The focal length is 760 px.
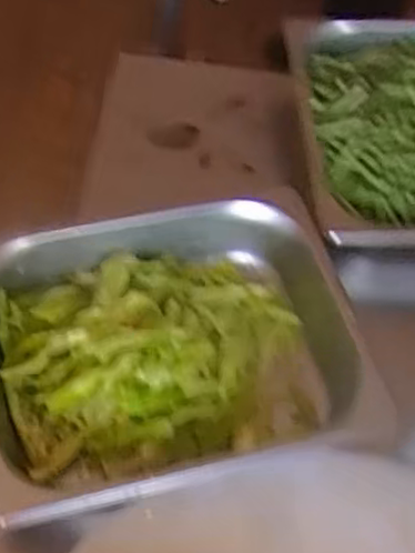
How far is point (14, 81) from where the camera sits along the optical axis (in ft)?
6.57

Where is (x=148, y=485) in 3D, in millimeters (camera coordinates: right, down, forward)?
(-43, 150, 534)

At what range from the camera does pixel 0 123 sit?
1.98m

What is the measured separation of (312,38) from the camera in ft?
2.86

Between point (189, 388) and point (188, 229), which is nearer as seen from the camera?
point (189, 388)

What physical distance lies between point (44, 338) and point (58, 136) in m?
1.44

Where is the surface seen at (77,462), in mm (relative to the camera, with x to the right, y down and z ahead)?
(-105, 149, 599)

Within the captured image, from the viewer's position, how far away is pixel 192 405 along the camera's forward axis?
0.60 meters

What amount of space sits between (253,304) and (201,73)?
0.34m

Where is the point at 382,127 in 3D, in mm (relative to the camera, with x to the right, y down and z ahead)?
(170, -144, 757)

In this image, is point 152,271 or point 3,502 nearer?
point 3,502

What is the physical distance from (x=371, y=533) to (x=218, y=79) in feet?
1.83

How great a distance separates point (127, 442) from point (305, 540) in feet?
0.51

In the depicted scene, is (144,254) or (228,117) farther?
(228,117)

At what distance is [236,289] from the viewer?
694 millimetres

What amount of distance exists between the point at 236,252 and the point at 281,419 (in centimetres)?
17.1

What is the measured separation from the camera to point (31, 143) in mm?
1976

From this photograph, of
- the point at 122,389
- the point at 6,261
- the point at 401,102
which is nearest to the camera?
the point at 122,389

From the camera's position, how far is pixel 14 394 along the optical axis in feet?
2.02

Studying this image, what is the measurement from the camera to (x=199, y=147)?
84.1cm

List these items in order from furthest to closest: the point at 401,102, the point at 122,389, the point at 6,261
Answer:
the point at 401,102
the point at 6,261
the point at 122,389

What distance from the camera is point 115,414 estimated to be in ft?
1.96

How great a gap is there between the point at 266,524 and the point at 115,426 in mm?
140
